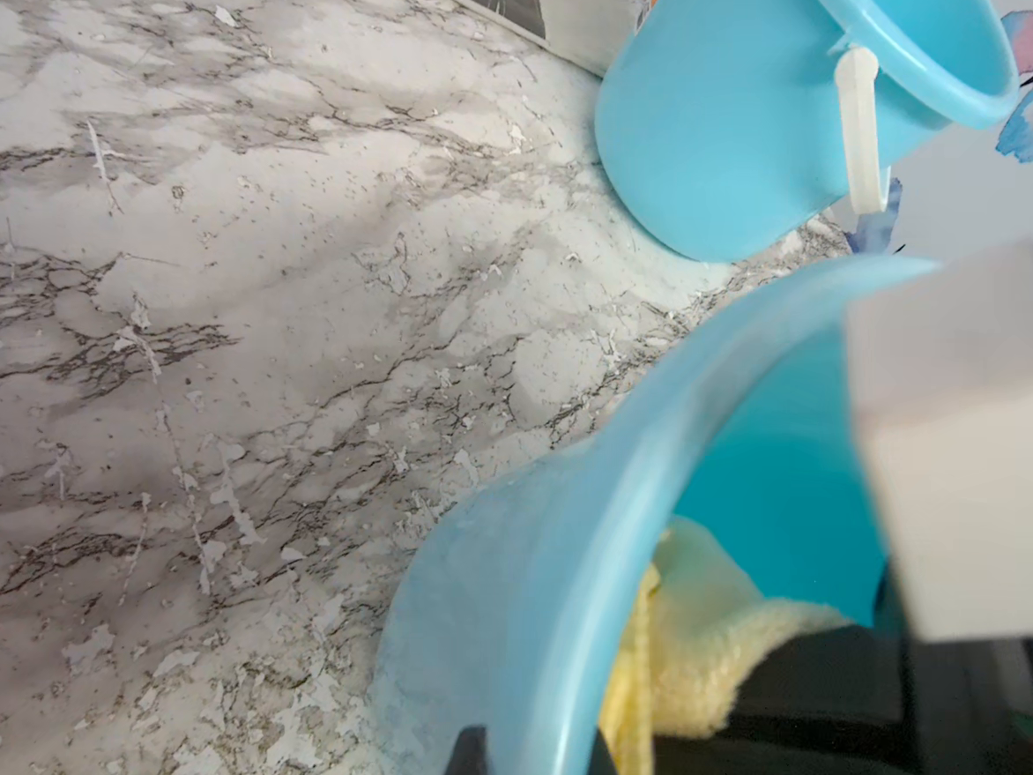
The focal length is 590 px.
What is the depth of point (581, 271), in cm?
37.9
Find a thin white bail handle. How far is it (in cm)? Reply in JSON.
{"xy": [857, 66], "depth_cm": 27.0}
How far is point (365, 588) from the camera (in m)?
0.253
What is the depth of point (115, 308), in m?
0.244
